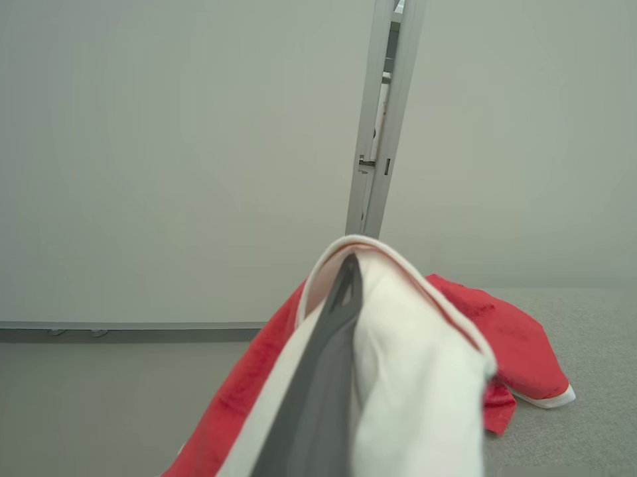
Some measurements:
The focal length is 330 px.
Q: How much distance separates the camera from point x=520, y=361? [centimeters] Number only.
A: 28.9
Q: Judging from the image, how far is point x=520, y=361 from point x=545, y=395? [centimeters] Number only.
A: 4.3
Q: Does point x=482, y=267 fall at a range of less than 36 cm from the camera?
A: No.
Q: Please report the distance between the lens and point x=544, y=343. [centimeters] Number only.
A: 30.3
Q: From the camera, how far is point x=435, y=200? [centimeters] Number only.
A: 70.8
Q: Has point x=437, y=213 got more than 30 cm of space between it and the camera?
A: Yes.
